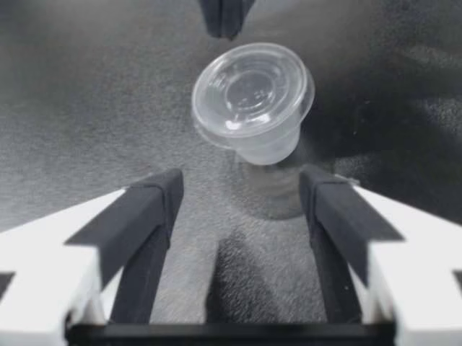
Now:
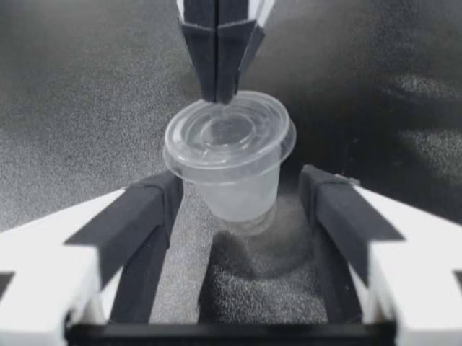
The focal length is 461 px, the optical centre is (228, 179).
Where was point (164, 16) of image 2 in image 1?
out of view
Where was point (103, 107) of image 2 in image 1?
[126, 81]
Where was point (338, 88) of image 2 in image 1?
[349, 55]
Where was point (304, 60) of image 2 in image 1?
[316, 32]
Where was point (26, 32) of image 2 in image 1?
[50, 17]
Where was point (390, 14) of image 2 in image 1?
out of view
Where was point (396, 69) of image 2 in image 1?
[405, 36]
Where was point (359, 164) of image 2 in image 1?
[370, 124]
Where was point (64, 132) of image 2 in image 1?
[89, 106]
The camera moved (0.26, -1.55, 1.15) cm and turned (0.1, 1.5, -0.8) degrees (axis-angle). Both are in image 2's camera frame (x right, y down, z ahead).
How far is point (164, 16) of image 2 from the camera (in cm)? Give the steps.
In image 1: out of view, so can't triangulate
Depth by eye ≈ 25.6 cm
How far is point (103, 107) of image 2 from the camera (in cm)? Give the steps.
In image 1: (126, 81)
Lens distortion: small
Without the rotation = (126, 81) rotated by (-0.1, -1.5, 0.8) degrees = (115, 80)
Parallax in y = 80 - 107 = -27 px
Pixels from centre = 80 - 179 = -99 px
Depth = (focal length * move down - pixels from centre * move ahead) / parallax = (461 * (-1.55) - (-99) * 1.15) / (-27) = (-714.55 - (-113.85)) / (-27) = -600.7 / (-27) = 22.2 cm
